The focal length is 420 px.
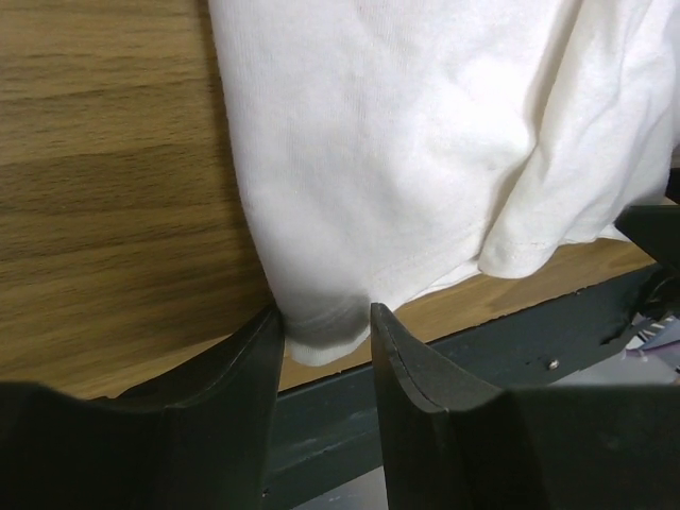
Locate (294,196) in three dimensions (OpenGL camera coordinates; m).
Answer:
(-0.013, 0.018, -0.116)

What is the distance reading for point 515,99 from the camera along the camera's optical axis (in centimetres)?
13.1

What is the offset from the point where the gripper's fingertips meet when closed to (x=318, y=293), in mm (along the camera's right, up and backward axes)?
(-2, 7, 7)

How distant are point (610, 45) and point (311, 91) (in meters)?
0.091

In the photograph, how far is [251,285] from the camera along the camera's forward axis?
5.40 inches

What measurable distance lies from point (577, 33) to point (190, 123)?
4.44 inches

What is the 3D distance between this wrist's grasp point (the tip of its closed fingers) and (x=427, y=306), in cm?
6.8

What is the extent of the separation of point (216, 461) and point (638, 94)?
167mm

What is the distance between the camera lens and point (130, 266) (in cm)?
11.2

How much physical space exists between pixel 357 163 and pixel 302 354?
8.1 cm

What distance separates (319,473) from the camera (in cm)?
25.3

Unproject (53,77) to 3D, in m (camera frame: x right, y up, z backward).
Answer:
(-0.056, 0.036, -0.080)

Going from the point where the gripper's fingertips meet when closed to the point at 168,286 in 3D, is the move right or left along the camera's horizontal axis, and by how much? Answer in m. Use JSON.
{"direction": "left", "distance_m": 0.045}

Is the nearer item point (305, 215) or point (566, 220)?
point (305, 215)

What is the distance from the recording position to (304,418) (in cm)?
20.7

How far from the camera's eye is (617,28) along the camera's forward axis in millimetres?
117

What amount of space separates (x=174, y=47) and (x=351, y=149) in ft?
0.160

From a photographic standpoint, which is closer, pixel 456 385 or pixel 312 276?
pixel 456 385

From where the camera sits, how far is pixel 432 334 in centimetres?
21.7

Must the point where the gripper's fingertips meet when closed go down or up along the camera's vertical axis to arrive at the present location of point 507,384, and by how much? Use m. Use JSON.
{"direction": "down", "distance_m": 0.076}

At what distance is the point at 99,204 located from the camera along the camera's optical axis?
3.89 inches

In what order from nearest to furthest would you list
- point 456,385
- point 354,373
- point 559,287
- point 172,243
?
point 456,385
point 172,243
point 354,373
point 559,287

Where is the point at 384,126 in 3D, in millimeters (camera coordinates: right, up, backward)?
(11, 37, -114)

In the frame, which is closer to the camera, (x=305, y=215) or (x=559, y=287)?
(x=305, y=215)

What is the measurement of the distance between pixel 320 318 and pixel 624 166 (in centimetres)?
13.1

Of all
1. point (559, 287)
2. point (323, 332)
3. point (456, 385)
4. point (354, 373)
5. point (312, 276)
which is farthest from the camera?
point (559, 287)

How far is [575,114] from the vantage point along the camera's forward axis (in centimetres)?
13.2
